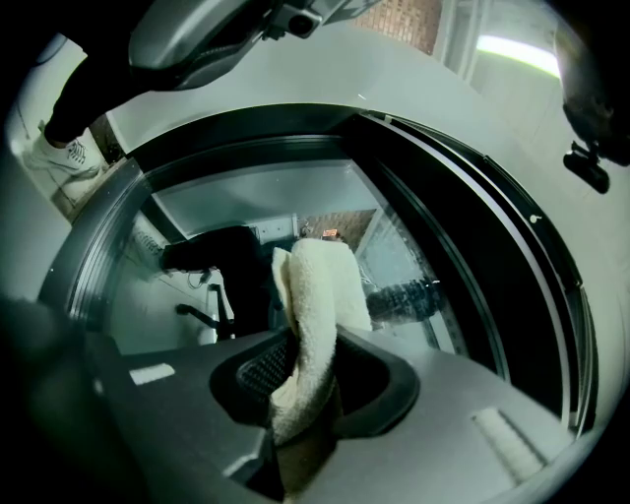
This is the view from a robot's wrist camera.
The spot at pixel column 324, row 193 has a depth from the camera of 0.636 meters.
Given the folded white cloth at column 318, row 289 and the spot at pixel column 330, row 200, the farther one from the lens is the spot at pixel column 330, row 200.
In camera coordinates, the spot at pixel column 314, row 329 has a depth of 0.080 meters.
In camera coordinates, the spot at pixel column 195, row 148 has a depth of 0.332 meters.
From the lens, the spot at pixel column 324, row 312 is about 0.087 meters away.
